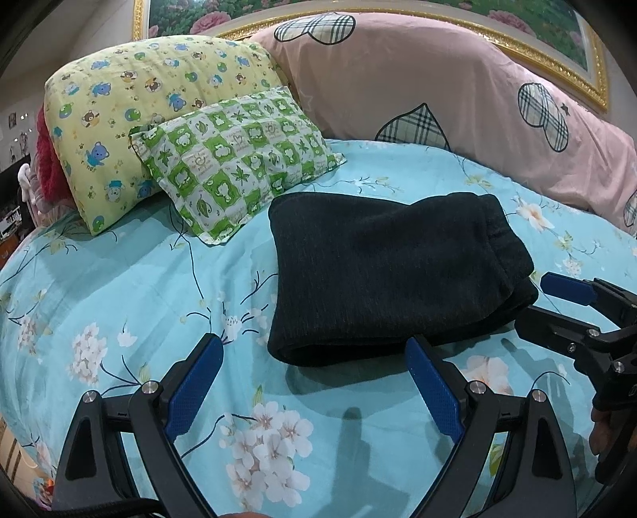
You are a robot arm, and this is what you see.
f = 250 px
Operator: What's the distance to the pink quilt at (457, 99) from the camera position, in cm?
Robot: 37.3
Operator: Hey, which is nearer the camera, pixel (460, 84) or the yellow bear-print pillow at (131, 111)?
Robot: yellow bear-print pillow at (131, 111)
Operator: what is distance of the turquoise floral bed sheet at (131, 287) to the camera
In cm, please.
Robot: 21.7
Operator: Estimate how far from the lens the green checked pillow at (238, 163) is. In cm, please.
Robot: 31.3
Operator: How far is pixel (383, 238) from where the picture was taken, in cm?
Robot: 18.9
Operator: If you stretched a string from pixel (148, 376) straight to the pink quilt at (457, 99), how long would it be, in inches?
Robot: 26.6
